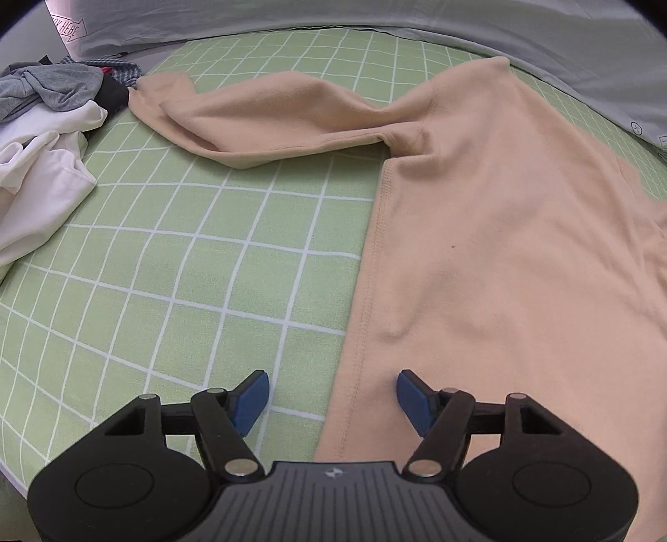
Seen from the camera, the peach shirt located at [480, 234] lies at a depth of 19.8 centimeters.
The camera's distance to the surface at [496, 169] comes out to 21.8 centimeters.
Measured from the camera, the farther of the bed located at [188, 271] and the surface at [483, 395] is the bed located at [188, 271].
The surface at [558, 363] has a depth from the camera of 16.5 centimeters.
